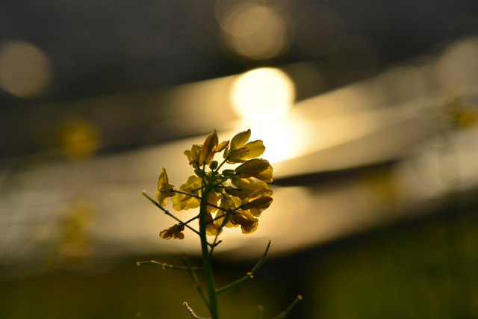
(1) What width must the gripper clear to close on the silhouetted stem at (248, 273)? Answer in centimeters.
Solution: 0.2 cm
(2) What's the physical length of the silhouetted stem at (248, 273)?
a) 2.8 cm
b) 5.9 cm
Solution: a
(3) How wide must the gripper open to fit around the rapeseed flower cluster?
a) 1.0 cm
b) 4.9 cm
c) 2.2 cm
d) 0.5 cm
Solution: b
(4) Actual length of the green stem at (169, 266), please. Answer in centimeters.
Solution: 2.4 cm
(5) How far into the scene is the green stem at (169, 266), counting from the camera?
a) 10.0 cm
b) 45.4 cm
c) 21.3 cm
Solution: c
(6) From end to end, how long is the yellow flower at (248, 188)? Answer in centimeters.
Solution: 1.8 cm
